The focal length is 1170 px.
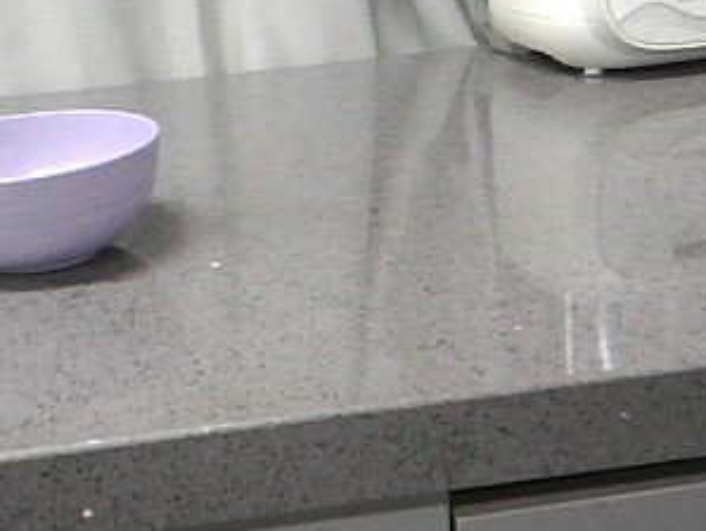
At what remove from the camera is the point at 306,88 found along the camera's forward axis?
0.93m

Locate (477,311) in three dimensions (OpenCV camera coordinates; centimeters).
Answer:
(5.2, 1.9, 49.1)

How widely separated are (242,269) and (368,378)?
13.9 cm

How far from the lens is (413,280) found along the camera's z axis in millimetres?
530

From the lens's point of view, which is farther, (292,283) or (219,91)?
(219,91)

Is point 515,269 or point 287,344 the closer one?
point 287,344

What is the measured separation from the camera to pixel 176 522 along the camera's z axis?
421 millimetres

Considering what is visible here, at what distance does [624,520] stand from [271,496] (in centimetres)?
14.6

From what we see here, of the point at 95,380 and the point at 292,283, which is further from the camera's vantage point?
the point at 292,283

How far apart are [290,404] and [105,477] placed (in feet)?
0.23

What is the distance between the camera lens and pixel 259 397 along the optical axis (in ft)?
1.41

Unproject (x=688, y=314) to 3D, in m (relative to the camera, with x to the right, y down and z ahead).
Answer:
(0.133, 0.020, 0.475)

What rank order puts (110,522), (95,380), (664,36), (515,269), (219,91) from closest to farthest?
1. (110,522)
2. (95,380)
3. (515,269)
4. (664,36)
5. (219,91)

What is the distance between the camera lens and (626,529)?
47.2 cm

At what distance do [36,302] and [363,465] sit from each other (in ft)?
0.64

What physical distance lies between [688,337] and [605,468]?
60 mm

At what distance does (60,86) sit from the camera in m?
1.00

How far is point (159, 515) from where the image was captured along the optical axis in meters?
0.42

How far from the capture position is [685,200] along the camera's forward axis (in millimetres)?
606

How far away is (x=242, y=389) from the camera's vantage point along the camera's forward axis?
0.44 meters

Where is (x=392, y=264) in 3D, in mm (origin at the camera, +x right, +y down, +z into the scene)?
(18, 0, 552)

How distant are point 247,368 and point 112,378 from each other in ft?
0.17

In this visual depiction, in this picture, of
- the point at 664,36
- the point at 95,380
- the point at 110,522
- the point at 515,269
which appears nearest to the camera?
the point at 110,522
